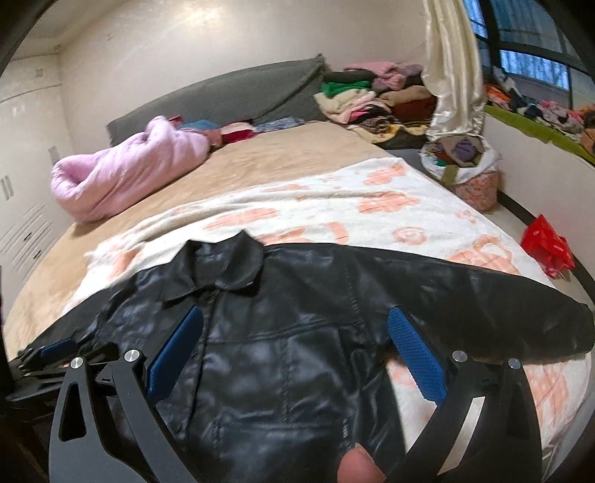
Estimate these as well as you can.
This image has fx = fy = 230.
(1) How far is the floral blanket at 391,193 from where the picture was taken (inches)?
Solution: Its depth is about 19.7 in.
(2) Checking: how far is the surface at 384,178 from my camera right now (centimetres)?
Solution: Around 58.1 cm.
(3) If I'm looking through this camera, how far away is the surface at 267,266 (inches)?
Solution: It's roughly 13.8 in from the lens.
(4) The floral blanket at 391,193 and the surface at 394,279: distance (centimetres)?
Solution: approx 31.0 cm
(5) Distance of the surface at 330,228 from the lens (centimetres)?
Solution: About 42.9 cm from the camera.
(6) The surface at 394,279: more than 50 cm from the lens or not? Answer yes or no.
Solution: No.
